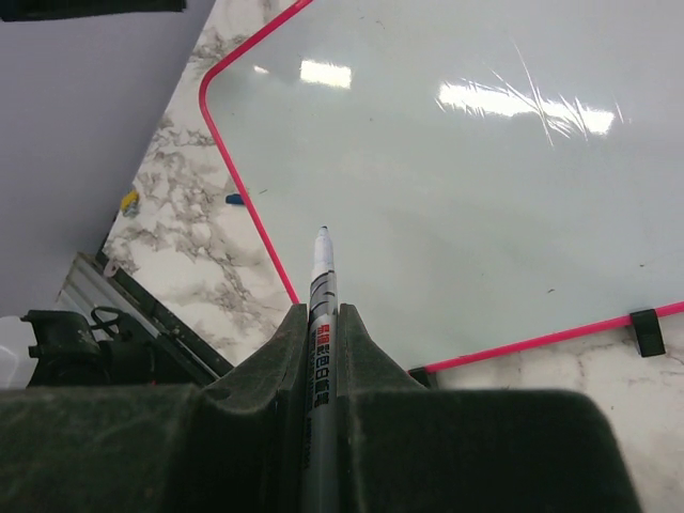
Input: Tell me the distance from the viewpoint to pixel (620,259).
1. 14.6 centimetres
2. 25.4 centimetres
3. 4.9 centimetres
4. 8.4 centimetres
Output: 2
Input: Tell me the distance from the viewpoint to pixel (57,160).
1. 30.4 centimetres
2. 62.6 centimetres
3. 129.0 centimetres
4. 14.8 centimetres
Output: 2
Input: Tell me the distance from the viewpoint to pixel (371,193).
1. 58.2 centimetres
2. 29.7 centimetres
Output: 2
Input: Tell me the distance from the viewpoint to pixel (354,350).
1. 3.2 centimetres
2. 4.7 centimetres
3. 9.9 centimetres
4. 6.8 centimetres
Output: 3
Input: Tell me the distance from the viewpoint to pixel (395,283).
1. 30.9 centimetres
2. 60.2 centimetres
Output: 1
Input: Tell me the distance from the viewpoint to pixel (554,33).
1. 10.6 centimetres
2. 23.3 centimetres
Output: 2
